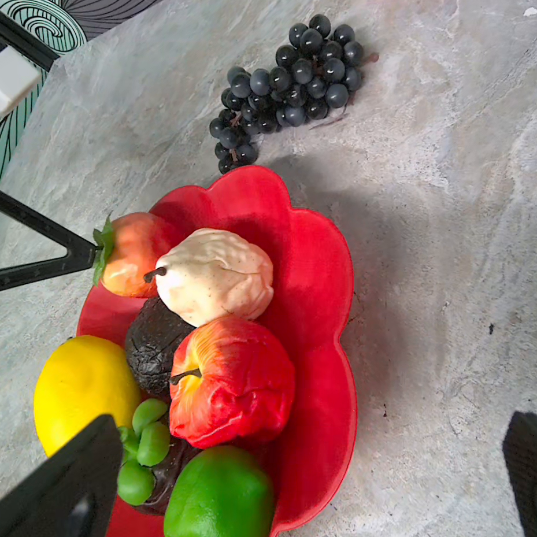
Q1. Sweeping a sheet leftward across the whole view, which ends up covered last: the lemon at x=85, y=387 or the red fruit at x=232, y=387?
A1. the lemon

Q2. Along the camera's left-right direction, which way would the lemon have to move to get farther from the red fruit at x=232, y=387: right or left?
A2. left

